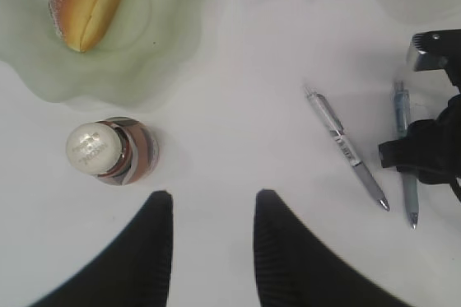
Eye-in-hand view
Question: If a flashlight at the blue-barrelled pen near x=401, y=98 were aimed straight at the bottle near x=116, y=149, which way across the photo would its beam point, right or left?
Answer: Left

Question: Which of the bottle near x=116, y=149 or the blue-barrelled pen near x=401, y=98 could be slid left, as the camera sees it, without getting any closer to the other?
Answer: The bottle

